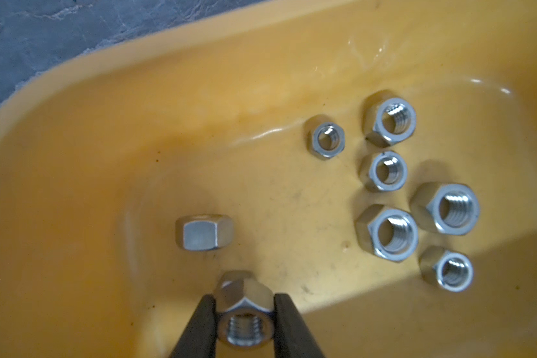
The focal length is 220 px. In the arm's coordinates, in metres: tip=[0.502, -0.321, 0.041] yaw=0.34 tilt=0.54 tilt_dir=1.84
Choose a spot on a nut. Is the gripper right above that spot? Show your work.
Nut: at (444, 204)
Spot straight below the gripper: (241, 305)
Offset right in the image ≈ 0.104 m
Offset up in the image ≈ 0.040 m
Image right, in the arm's axes = (cos(yaw), sin(yaw)) = (cos(0.34), sin(0.34)) = (0.943, 0.333)
Image up, in the arm's axes = (-sin(yaw), cos(yaw)) = (-0.333, 0.943)
Move = offset right × image right + offset up × image up = 0.104 × (0.943, 0.333) + 0.040 × (-0.333, 0.943) = (0.085, 0.072) m
Goal = tip + move = (0.502, -0.321) + (0.085, 0.072) = (0.587, -0.249) m
Length of the move = √(0.085² + 0.072²) = 0.111 m
Lined up (within 0.02 m)? 0.111 ≥ 0.02, so no
